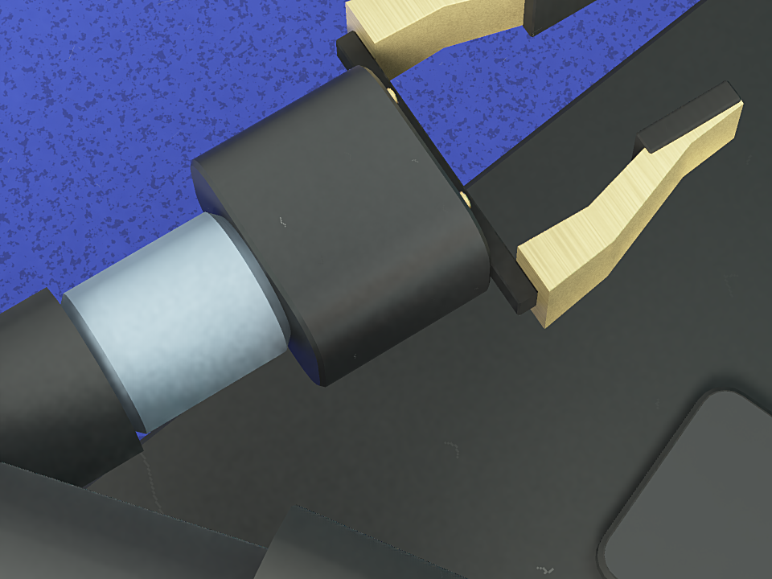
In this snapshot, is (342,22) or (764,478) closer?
(764,478)

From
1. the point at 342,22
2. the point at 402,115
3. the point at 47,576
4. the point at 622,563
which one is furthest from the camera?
the point at 342,22

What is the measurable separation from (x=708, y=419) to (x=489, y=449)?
0.07m

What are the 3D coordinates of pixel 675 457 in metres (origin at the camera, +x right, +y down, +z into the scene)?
(0.093, 0.054, 0.782)

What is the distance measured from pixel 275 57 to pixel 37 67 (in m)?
0.16

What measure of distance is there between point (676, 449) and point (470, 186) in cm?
11.2

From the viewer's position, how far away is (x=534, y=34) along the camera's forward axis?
653mm

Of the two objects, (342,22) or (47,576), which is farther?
(342,22)

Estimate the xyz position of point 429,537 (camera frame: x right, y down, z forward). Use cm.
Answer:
(1.4, 8.0, 77.9)

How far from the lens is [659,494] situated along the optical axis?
0.78 meters

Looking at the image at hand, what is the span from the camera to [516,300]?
610 millimetres

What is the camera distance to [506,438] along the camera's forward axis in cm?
78.9

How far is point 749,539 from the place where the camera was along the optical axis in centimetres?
77.6

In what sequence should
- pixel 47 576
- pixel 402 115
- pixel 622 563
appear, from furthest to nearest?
pixel 622 563 > pixel 402 115 > pixel 47 576

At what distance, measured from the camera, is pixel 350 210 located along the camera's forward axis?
0.60 meters

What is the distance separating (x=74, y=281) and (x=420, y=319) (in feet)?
3.22

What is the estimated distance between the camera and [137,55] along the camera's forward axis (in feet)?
5.30

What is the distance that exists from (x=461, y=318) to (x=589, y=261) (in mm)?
197

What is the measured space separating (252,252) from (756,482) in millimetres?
247

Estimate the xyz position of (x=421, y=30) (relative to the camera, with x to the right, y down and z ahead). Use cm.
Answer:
(0.9, -6.8, 63.6)

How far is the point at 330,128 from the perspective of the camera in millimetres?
609

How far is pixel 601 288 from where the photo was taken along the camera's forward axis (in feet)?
2.64
